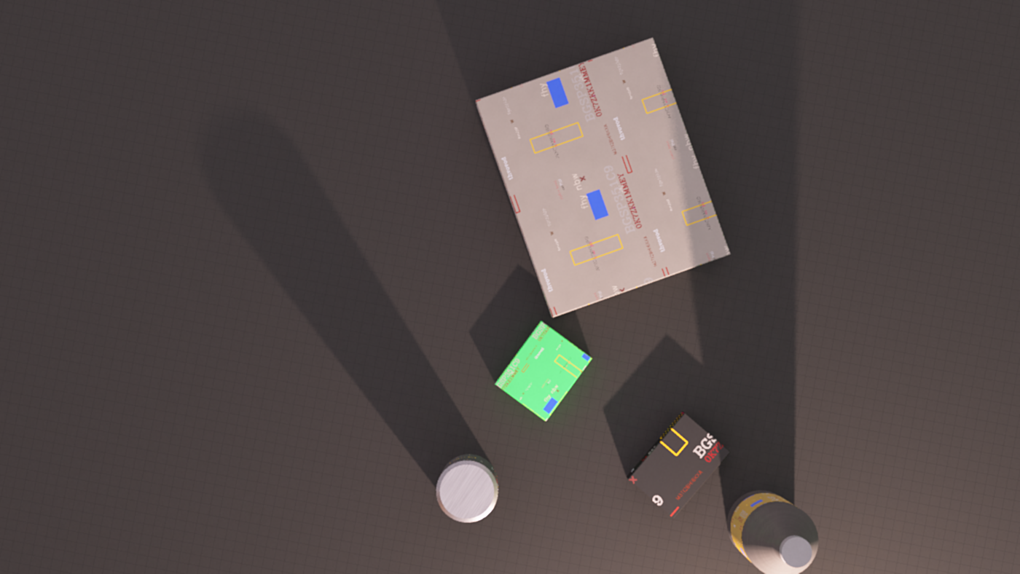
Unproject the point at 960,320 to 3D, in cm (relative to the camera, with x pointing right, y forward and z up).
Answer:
(50.8, 238.0, -3.7)

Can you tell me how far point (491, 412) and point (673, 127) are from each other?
1.244 ft

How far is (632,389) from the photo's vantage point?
7.803ft

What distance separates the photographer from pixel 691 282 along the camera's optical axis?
2.381 m

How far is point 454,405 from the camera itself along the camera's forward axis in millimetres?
2378

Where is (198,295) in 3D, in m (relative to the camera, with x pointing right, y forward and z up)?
(-0.351, 2.381, -0.009)

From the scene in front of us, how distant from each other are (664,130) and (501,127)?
179mm

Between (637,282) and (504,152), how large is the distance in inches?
8.04

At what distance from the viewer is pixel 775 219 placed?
2.382 m

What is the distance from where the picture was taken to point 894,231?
93.77 inches

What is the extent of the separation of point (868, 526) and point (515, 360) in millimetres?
440

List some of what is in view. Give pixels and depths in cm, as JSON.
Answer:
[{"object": "box", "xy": [543, 371], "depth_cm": 235.4}, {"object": "bottle", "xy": [772, 532], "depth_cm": 214.7}]

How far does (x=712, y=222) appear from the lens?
2.320 metres

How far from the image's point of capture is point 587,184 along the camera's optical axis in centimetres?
232.0

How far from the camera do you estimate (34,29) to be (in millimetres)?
2387
